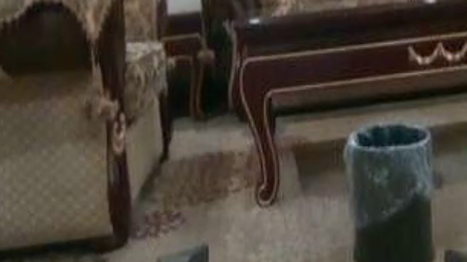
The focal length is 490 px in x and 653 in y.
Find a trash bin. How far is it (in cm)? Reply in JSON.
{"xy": [391, 197], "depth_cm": 124.5}
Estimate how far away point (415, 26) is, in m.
1.743
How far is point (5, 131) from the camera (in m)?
1.480
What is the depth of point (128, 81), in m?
1.683
